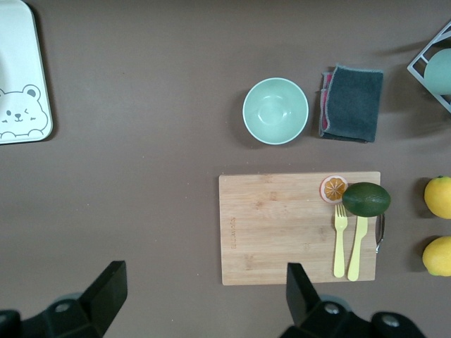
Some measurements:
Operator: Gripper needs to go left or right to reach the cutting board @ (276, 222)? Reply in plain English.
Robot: Right, judging by the image.
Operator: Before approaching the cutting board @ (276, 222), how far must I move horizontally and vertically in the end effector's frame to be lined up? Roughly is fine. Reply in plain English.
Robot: Shift 12 cm to the right and 9 cm down.
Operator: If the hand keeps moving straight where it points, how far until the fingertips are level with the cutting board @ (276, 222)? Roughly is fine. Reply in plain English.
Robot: Something like 39 cm.
